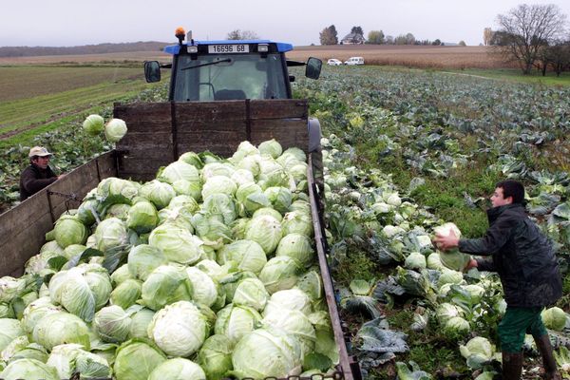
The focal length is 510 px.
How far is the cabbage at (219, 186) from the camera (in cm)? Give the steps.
Edges: (201, 191), (237, 187)
Real span ≈ 32.3 cm
Apparent span = √((237 - 201)² + (191 - 187)²) = 36 px
Distance from the camera = focal length × real span / apparent span = 510 × 32.3 / 36 = 457.6 cm
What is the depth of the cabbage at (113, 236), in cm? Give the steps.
Edges: (110, 217), (110, 248)
Real span ≈ 23.2 cm
Apparent span = 248 - 217 = 31 px
Distance from the camera = focal length × real span / apparent span = 510 × 23.2 / 31 = 381.7 cm
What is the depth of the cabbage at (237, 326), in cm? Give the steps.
Edges: (219, 311), (254, 329)
Real span ≈ 22.3 cm
Apparent span = √((254 - 219)² + (329 - 311)²) = 39 px
Distance from the camera = focal length × real span / apparent span = 510 × 22.3 / 39 = 291.6 cm
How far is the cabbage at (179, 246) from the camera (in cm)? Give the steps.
Edges: (155, 228), (198, 260)
Real span ≈ 36.8 cm
Apparent span = √((198 - 155)² + (260 - 228)²) = 54 px
Distance from the camera = focal length × real span / apparent span = 510 × 36.8 / 54 = 347.6 cm
